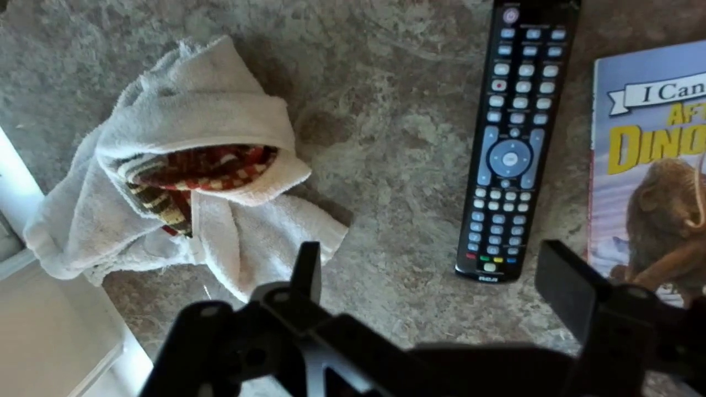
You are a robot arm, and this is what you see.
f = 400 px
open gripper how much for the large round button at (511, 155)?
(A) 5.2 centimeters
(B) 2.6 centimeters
B
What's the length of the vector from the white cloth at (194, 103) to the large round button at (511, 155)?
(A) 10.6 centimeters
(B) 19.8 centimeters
B
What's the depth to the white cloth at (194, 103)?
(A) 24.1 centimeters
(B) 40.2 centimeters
A
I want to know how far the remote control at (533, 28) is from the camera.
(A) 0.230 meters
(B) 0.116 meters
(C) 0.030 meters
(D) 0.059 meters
A
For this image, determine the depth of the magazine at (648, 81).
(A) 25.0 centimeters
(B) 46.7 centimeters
A
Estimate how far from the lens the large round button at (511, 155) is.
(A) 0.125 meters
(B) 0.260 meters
B
